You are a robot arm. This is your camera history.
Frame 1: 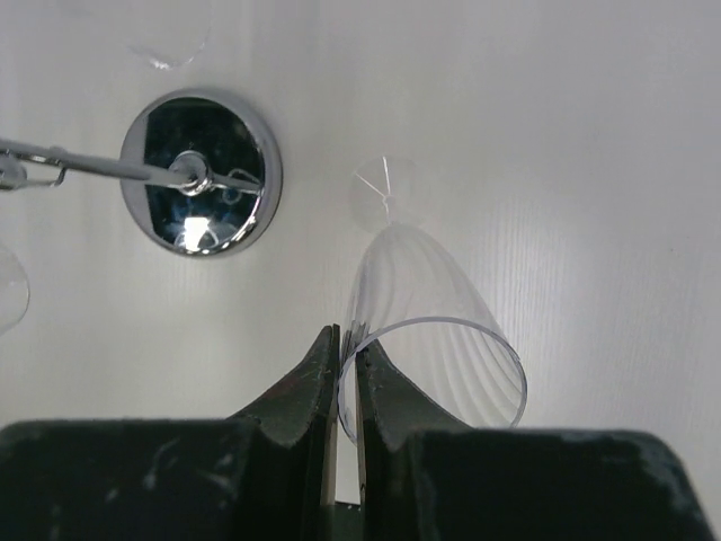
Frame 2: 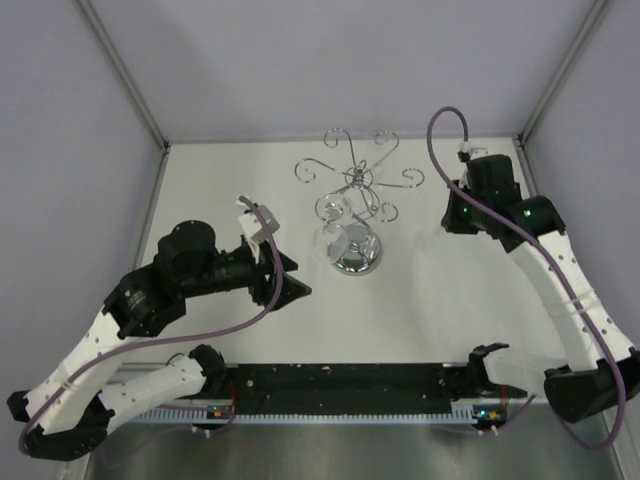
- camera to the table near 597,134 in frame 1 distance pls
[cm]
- ~34.1 cm.
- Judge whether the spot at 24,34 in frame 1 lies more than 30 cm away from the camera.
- Yes.
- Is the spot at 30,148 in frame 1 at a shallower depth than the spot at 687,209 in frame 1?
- Yes.
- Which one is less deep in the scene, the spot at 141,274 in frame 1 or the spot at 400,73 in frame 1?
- The spot at 400,73 in frame 1.
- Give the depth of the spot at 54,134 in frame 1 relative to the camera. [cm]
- ~41.1 cm.
